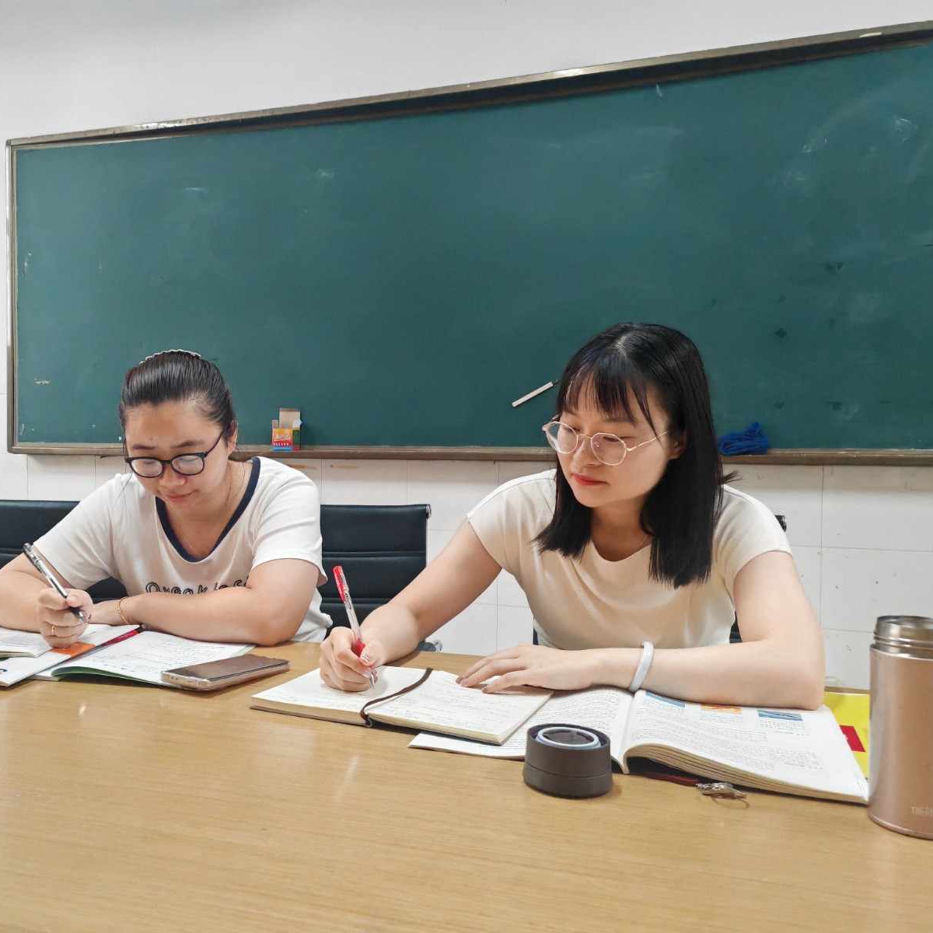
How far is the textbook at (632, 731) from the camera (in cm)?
93.3
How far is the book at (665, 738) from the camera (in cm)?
93.3
